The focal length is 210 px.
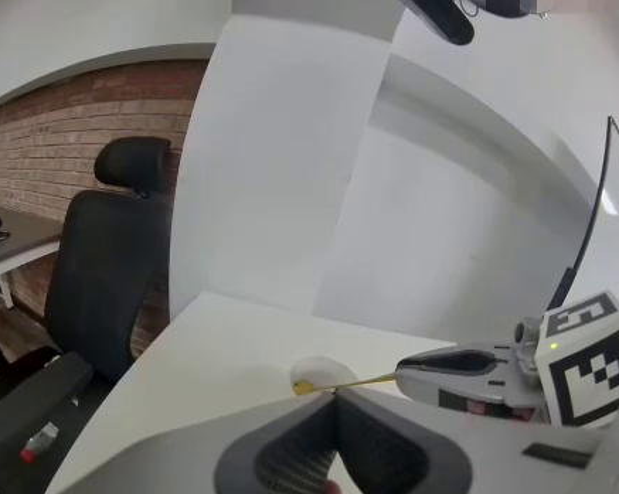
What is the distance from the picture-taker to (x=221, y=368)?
0.950 ft

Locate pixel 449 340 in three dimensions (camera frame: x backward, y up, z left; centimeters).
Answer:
(-76.0, -38.5, -61.3)

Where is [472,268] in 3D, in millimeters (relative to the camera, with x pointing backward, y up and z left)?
(-693, -58, -619)

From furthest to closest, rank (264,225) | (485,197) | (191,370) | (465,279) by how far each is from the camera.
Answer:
1. (465,279)
2. (485,197)
3. (264,225)
4. (191,370)

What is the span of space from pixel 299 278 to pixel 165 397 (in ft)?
1.223

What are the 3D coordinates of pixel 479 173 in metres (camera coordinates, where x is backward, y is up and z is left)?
(-0.623, 0.281, -0.577)

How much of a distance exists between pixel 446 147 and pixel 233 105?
62.8 centimetres

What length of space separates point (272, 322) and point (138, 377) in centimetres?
29.7

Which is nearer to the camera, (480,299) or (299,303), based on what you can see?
(299,303)

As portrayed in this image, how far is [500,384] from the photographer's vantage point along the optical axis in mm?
102

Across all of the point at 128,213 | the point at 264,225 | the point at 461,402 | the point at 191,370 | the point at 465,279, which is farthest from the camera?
the point at 465,279

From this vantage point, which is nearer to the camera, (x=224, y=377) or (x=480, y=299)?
(x=224, y=377)

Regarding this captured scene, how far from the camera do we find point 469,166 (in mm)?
621

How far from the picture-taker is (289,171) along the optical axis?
470 millimetres

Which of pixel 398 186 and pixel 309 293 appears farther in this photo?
pixel 398 186

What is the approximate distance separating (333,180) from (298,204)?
94 mm

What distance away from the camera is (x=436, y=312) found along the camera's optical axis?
73.2cm

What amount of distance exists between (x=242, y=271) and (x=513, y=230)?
0.986m

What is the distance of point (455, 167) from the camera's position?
0.624m

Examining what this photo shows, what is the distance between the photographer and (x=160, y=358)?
265 millimetres

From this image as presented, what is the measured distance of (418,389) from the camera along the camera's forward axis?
0.143 m

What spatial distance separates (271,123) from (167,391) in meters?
0.525

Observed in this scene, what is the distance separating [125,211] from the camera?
56.3 cm
